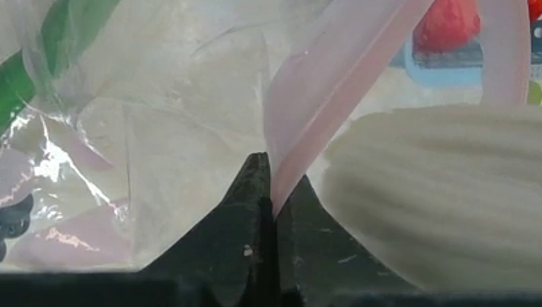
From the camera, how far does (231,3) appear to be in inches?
14.60

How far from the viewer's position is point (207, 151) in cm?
38.3

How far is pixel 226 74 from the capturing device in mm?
374

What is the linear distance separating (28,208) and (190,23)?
145 mm

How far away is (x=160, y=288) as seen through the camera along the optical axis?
3.5cm

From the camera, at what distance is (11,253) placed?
33.6 centimetres

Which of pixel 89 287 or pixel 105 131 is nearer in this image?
pixel 89 287

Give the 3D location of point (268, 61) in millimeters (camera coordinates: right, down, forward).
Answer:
(-2, -61, 380)

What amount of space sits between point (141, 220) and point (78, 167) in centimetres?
5.4

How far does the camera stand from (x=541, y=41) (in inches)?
18.69

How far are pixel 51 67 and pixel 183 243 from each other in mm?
269

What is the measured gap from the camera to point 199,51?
368 millimetres

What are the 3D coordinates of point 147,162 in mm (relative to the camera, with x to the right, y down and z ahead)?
(-78, 5, 370)

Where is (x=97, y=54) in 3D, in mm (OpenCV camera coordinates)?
(-103, -59, 343)

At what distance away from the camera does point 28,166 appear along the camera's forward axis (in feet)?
1.083

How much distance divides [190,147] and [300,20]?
11.1 cm

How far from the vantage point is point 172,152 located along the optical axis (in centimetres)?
37.5

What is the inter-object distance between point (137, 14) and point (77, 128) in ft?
0.255

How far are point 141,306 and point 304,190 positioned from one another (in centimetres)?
8.8
